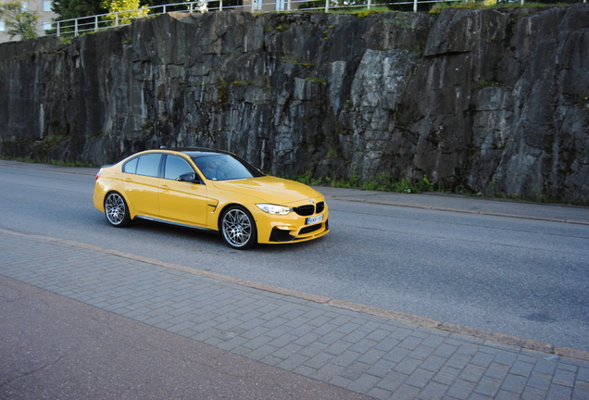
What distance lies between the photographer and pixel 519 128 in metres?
16.2

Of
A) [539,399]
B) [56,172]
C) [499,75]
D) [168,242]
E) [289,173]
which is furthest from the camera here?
[56,172]

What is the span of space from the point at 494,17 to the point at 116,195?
45.4ft

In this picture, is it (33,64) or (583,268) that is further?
(33,64)

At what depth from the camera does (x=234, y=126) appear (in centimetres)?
2289

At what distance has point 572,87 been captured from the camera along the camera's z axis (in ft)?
50.3

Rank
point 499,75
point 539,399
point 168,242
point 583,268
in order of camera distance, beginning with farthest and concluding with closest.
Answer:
1. point 499,75
2. point 168,242
3. point 583,268
4. point 539,399

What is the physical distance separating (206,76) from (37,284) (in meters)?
20.0

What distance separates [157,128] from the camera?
27031mm

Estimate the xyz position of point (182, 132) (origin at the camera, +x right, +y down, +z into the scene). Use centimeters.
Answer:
(-553, -333, 2536)

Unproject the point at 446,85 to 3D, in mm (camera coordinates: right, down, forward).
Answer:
(5278, -3963, 17719)

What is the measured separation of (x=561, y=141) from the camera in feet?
50.5

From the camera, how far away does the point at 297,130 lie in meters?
21.1

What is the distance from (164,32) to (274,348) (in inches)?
985

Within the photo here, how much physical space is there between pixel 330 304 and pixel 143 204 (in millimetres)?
5295

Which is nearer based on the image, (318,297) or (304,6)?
(318,297)

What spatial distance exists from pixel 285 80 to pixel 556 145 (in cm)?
1086

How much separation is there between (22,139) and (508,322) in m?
36.1

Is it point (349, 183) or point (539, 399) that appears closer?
point (539, 399)

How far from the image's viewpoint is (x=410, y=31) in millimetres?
19000

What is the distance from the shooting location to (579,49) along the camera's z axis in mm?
15258

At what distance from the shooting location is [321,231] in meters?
8.70

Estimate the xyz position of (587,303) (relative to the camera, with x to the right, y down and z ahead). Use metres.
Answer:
(3.34, 1.18, 5.83)
